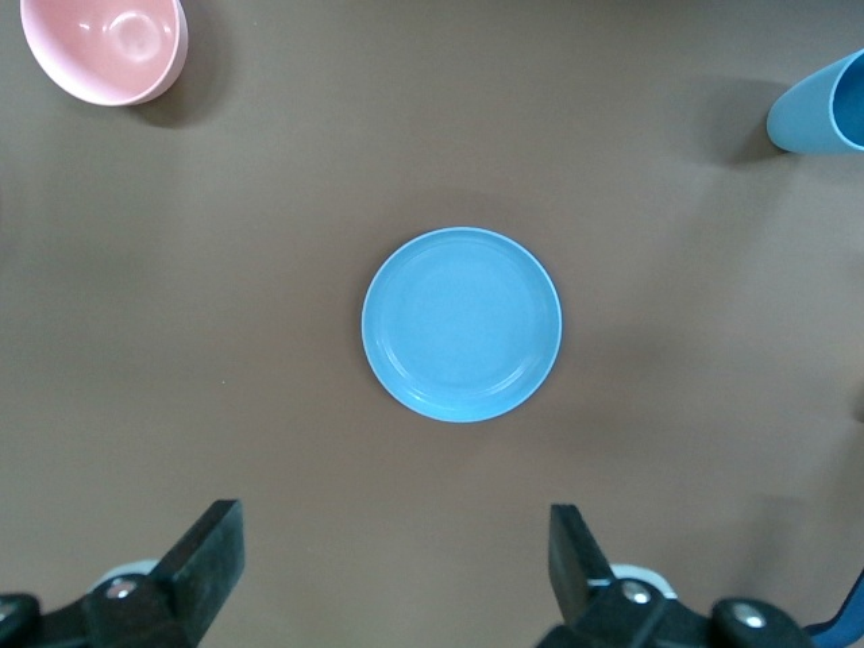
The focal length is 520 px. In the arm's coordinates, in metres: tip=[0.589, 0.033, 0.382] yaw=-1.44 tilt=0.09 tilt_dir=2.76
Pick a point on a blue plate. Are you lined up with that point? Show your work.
Blue plate: at (461, 309)
Going straight down, the gripper lands at: (436, 313)
Gap right in the image ~ 0.025 m
Gap up in the image ~ 0.004 m
Image right, in the arm's axes = (cos(yaw), sin(yaw)) = (cos(-1.44), sin(-1.44)) = (0.130, -0.991)
Image up, in the arm's axes = (-sin(yaw), cos(yaw)) = (0.991, 0.130)
Move = gap right * image right + gap up * image up = 0.025 * (0.130, -0.991) + 0.004 * (0.991, 0.130) = (0.007, -0.024) m
Target = tip + move = (0.589, 0.033) + (0.007, -0.024) = (0.596, 0.009) m
Distance to move = sqrt(0.007**2 + (-0.024)**2) = 0.025 m
Lined up (within 0.02 m)? 0.025 >= 0.02, so no
